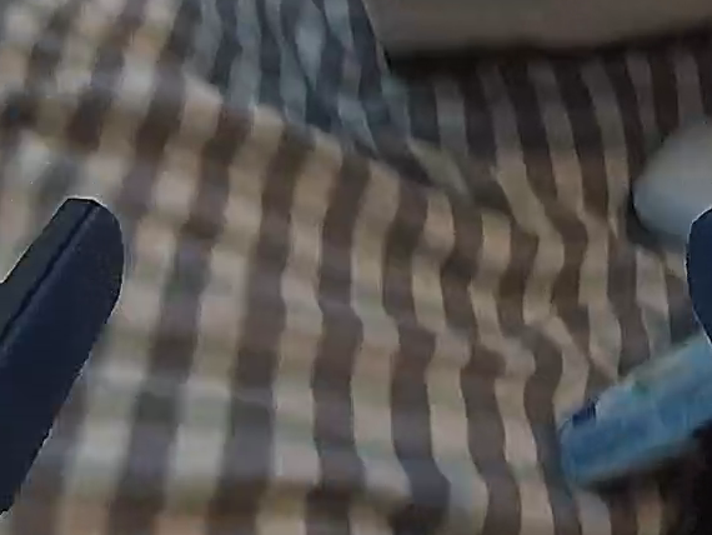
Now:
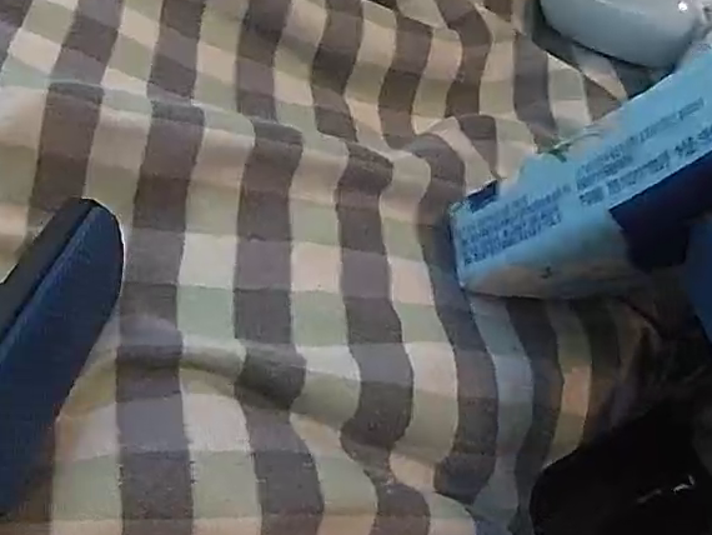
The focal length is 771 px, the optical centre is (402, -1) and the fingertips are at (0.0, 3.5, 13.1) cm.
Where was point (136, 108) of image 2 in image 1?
[310, 313]
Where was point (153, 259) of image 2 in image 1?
[331, 420]
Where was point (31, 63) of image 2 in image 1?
[225, 275]
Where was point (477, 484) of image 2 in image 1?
out of view
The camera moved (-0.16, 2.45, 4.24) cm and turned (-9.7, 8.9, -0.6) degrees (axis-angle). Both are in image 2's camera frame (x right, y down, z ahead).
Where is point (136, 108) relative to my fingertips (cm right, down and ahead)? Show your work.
Same point in image 1: (310, 313)
Lens distortion: too large to triangulate
Depth ≈ 12.7 cm
Right of the camera ≈ -4.6 cm
Down from the camera ≈ 1.9 cm
From the fingertips = (right, down, depth) - fingertips = (-4.6, 1.9, 12.7) - (0.0, 3.5, 13.1) = (-4.6, -1.6, -0.4) cm
Would the fingertips close on that exact spot? maybe
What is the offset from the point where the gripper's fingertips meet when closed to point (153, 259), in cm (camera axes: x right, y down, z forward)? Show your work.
Same point in image 1: (331, 420)
Lens distortion: too large to triangulate
Depth ≈ 11.2 cm
Right of the camera ≈ -3.9 cm
Down from the camera ≈ 4.1 cm
From the fingertips = (right, down, depth) - fingertips = (-3.9, 4.1, 11.2) - (0.0, 3.5, 13.1) = (-3.9, 0.6, -1.9) cm
Would the fingertips close on that exact spot? maybe
